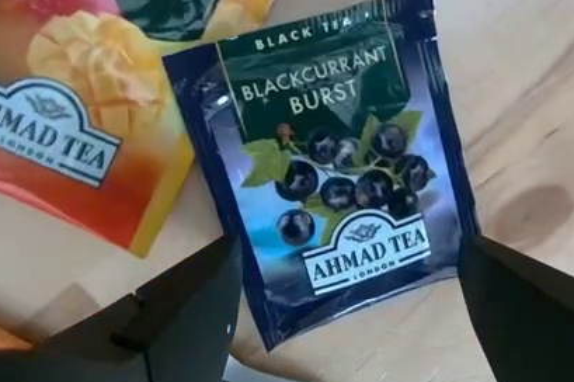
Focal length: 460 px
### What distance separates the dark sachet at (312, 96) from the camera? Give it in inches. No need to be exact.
4

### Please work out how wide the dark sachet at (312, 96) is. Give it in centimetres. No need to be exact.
7

